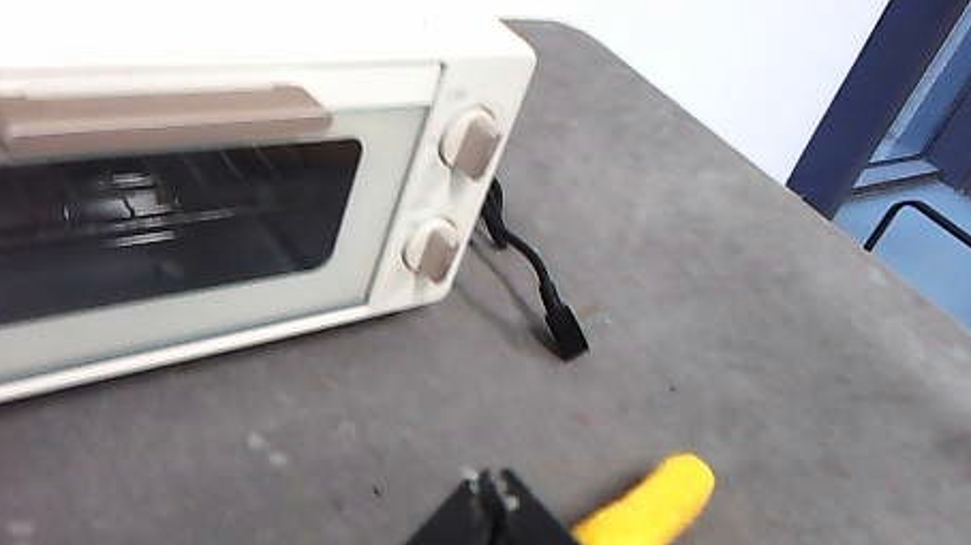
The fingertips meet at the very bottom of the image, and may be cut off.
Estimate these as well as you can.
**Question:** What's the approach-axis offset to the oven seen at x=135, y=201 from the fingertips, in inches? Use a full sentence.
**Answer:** Along the gripper's pointing direction, the oven seen at x=135, y=201 lies ahead of the fingertips by 12.2 in.

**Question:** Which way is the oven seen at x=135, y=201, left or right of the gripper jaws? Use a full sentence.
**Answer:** With the gripper as reference, the oven seen at x=135, y=201 sits to the left.

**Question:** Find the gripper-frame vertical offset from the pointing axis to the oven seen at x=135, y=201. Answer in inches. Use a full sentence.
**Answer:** For the arm to point straight at the oven seen at x=135, y=201, its up/down shift in the gripper's own frame is 1.4 in down.

